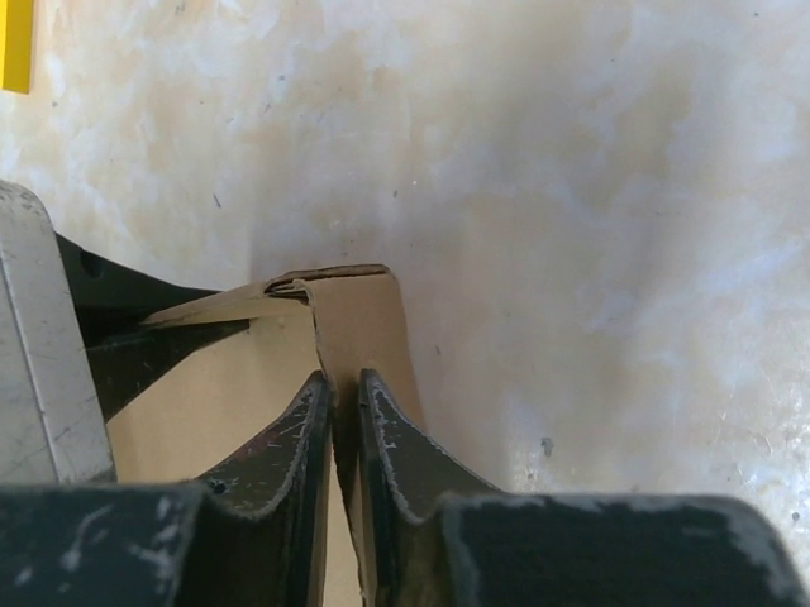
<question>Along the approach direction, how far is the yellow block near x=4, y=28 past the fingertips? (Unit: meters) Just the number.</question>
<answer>0.210</answer>
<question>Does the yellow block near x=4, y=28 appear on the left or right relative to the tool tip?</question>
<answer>left</answer>
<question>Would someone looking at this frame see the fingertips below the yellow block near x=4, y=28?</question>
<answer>yes</answer>
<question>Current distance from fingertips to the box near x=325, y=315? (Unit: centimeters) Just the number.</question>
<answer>2.0</answer>
